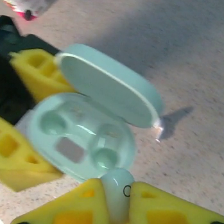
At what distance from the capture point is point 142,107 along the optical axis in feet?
0.384

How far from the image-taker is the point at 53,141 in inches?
5.06

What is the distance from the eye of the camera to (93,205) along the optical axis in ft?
0.240

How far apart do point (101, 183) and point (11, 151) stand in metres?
0.067

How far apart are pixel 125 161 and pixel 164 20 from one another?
34.6cm

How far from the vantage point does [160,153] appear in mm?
338

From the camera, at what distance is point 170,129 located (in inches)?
13.60

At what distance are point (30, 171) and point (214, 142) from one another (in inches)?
10.34

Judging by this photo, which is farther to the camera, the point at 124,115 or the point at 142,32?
the point at 142,32

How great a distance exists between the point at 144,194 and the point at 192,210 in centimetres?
1.7

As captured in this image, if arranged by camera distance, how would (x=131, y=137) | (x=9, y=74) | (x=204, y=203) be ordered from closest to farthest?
(x=131, y=137) → (x=9, y=74) → (x=204, y=203)

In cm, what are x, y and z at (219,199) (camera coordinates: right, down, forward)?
(12.8, 10.4, 29.9)

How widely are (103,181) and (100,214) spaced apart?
0.023 metres

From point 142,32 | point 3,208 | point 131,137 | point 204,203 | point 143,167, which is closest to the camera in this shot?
point 131,137

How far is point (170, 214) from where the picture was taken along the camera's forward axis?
72mm

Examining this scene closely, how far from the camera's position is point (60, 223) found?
7.3cm

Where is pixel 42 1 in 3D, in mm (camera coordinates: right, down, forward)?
(-137, -220, 488)

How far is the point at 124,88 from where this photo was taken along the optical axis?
0.378 ft

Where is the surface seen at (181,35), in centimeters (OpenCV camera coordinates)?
(11.1, -12.2, 39.3)

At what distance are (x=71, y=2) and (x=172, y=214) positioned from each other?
0.498 m

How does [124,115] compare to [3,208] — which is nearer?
[124,115]

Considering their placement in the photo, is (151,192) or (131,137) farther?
(131,137)

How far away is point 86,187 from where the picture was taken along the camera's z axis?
0.084 m
